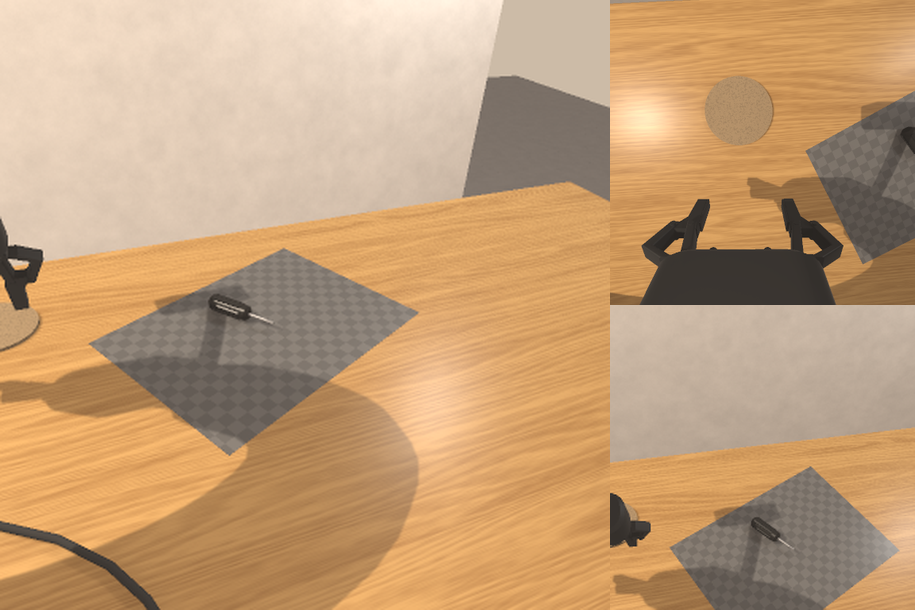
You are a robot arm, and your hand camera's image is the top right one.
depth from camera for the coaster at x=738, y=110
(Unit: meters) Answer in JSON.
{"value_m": 0.242}
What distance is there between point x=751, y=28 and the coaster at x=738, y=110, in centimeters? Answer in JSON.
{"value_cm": 10.5}
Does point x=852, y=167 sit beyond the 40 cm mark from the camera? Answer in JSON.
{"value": false}
